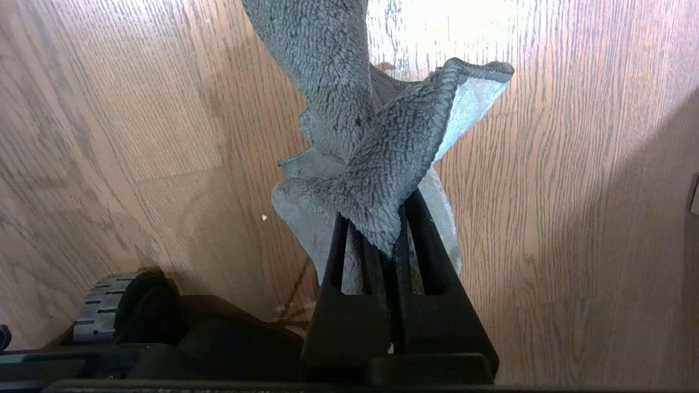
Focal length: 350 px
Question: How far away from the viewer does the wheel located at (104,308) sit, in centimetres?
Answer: 44.1

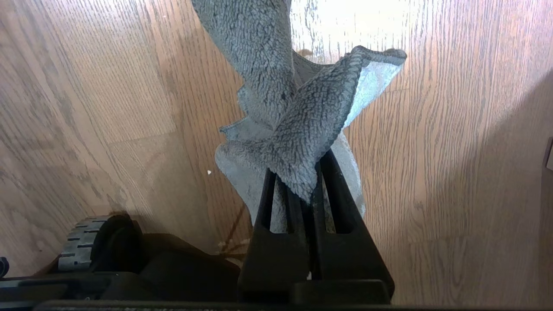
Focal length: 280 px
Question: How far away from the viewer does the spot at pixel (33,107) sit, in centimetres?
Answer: 46.1

